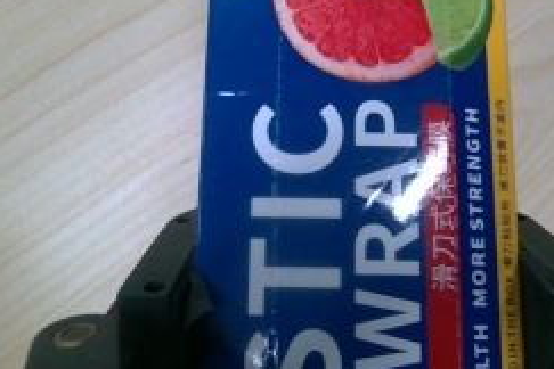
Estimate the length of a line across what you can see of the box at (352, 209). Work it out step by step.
Physical size ≈ 5.3 cm
Edges: (199, 209), (514, 209)
Size in pixels = 514 - 199 = 315 px
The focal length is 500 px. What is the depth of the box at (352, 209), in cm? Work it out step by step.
Distance = focal length * physical size / size in pixels = 500 * 5.3 / 315 = 8.4 cm
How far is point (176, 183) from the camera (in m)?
0.199
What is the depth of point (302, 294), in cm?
8.0
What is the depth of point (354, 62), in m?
0.086
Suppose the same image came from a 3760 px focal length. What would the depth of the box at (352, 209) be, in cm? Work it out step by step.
Distance = focal length * physical size / size in pixels = 3760 * 5.3 / 315 = 63.3 cm
